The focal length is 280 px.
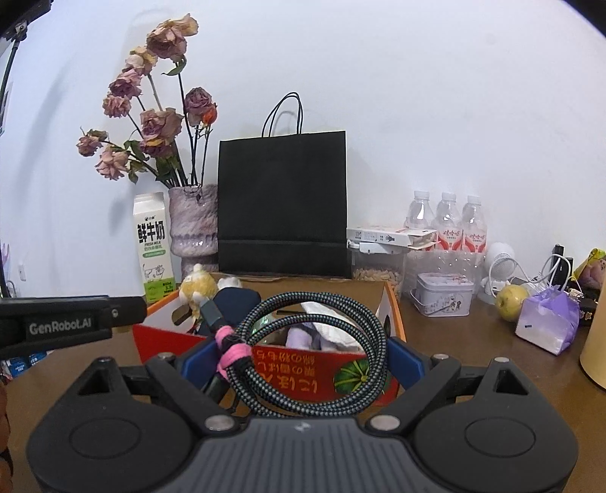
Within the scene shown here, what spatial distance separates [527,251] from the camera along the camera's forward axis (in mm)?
525

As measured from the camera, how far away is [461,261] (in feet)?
1.71

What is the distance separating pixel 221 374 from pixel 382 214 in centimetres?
53.0

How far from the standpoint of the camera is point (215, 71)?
1.766ft

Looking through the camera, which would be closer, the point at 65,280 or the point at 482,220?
the point at 482,220

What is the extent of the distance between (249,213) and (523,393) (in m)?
0.51

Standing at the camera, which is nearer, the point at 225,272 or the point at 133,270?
the point at 225,272

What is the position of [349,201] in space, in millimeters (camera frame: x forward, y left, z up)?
(582, -96, 154)

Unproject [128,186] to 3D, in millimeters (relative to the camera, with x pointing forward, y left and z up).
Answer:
(664, 501, 250)

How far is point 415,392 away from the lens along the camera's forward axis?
68 millimetres

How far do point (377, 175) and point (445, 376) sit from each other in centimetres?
54.9

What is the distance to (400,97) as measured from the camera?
495 millimetres

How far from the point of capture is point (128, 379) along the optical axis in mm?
75

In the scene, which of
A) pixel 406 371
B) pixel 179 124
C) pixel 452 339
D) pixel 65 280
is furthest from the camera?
pixel 65 280

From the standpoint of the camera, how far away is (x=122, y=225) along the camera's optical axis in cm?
70.1

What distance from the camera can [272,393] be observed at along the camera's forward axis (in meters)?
0.11

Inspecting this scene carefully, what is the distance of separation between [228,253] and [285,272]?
0.12m
